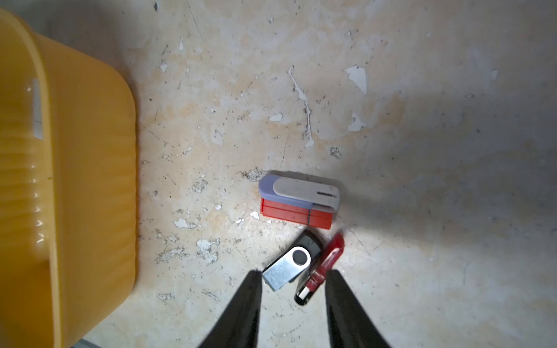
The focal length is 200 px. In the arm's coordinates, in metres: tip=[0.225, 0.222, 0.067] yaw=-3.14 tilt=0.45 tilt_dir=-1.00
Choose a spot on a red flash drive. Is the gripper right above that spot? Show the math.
Red flash drive: pixel (333, 250)
Spot straight below the gripper: (302, 237)
Gap right in the picture ≈ 0.023 m
Gap up in the picture ≈ -0.006 m
Picture right, in the arm's axes = (cos(yaw), sin(yaw)) = (cos(-3.14), sin(-3.14)) = (-1.000, -0.002)
Picture up, in the arm's axes = (-sin(yaw), cos(yaw)) = (0.002, -1.000)
Move = gap right × picture right + gap up × picture up = 0.023 × (-1.000, -0.002) + (-0.006) × (0.002, -1.000) = (-0.023, 0.006) m
Target = tip + move = (0.225, 0.222) + (-0.023, 0.006) = (0.202, 0.228) m
Distance to move = √((-0.023)² + 0.006²) = 0.024 m
Lined up (within 0.02 m)? 0.024 ≥ 0.02, so no
